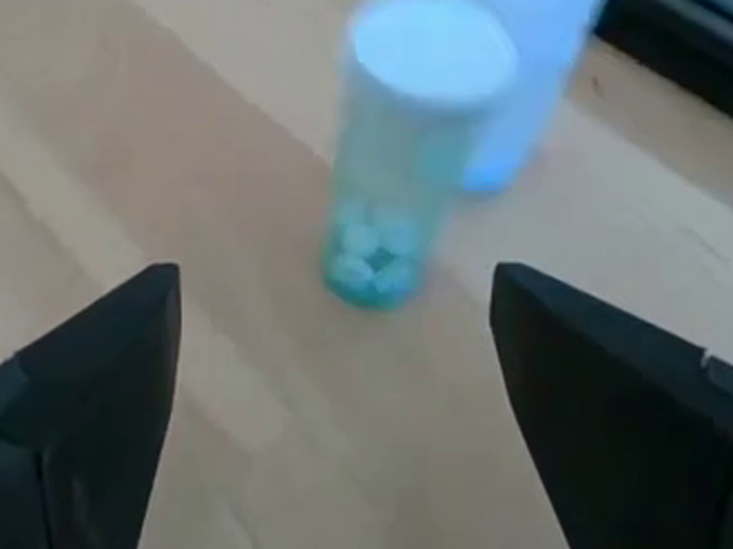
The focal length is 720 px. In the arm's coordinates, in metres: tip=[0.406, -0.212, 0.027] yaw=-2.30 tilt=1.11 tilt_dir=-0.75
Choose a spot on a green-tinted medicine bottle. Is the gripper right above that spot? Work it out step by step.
Green-tinted medicine bottle: at (406, 147)
Spot straight below the gripper: (332, 398)
Offset right in the picture ≈ 0.008 m
Offset up in the picture ≈ 0.019 m
Picture right, in the arm's axes = (cos(yaw), sin(yaw)) = (cos(-2.30), sin(-2.30)) = (-0.666, -0.746)
Picture up, in the arm's axes = (-sin(yaw), cos(yaw)) = (0.746, -0.666)
Move = offset right × picture right + offset up × picture up = 0.008 × (-0.666, -0.746) + 0.019 × (0.746, -0.666) = (0.009, -0.019) m
New position = tip + move = (0.406, -0.212) + (0.009, -0.019) = (0.415, -0.231) m
Distance to move = √(0.009² + (-0.019)²) = 0.021 m
Lined up (within 0.02 m)? 0.021 ≥ 0.02, so no
